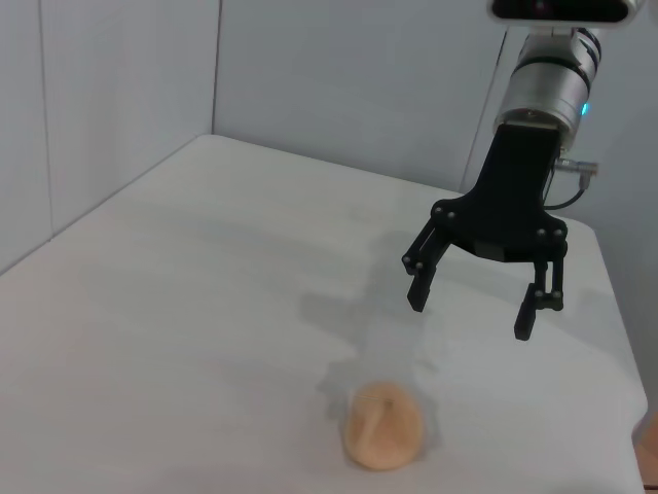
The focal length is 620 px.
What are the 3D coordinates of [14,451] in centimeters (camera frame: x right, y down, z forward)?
(-19.8, 13.0, 40.8)

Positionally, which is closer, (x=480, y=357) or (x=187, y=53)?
(x=480, y=357)

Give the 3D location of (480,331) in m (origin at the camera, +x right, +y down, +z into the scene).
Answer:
(0.153, 0.080, 0.609)

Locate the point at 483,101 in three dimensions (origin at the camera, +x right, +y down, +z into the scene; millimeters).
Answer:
(221, -203, 864)

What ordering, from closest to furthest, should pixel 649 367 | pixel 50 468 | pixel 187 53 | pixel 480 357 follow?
pixel 50 468 < pixel 480 357 < pixel 187 53 < pixel 649 367

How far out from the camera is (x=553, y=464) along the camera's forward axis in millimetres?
474

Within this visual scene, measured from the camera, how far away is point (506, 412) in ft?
1.69

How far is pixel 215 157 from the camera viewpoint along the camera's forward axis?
87.0 cm

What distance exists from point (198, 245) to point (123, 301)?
0.12 metres

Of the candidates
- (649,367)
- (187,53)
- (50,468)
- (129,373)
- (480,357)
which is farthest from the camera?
(649,367)

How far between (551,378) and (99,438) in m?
0.38

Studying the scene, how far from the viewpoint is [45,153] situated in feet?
1.95

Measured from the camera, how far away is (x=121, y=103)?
70.1cm

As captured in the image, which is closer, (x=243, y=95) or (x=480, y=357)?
(x=480, y=357)

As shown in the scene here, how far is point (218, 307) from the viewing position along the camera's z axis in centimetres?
57.4

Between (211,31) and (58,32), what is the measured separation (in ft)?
1.02

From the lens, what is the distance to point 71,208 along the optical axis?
0.66 metres

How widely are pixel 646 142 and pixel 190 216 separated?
0.62 m

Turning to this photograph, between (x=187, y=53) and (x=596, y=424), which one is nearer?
(x=596, y=424)

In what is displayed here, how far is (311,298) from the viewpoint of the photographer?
610mm

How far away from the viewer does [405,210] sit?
0.82m

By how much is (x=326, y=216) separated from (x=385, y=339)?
0.784ft

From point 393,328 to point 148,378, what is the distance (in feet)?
0.75
